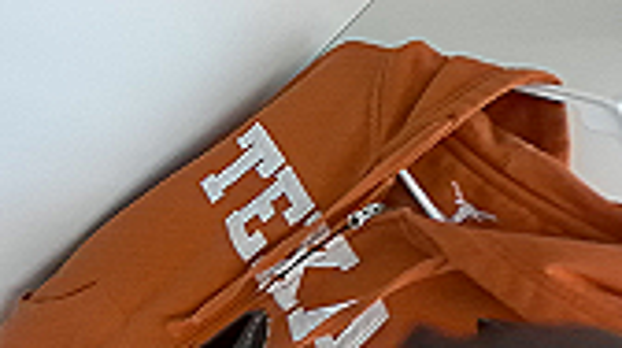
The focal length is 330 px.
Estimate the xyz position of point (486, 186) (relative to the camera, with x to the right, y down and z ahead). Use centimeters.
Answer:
(13.1, 0.3, 24.1)

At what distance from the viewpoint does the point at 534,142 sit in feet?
0.84

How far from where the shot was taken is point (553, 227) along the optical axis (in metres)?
0.22

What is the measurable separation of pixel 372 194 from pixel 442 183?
5.5 centimetres

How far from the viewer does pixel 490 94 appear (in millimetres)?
236

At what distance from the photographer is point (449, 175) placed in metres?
0.26

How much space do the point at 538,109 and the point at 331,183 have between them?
173 millimetres

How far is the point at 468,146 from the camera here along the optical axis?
0.835ft

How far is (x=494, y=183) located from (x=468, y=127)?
0.05m

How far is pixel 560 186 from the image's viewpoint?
0.22 meters

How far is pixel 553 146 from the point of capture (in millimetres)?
250

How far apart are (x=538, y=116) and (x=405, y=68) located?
0.362 ft

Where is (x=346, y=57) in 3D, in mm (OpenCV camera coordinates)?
(38, -121, 318)

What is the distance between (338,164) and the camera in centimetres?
28.3

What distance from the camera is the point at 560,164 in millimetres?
224

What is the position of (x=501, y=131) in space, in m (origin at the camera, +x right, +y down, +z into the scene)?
(0.152, -0.040, 0.257)
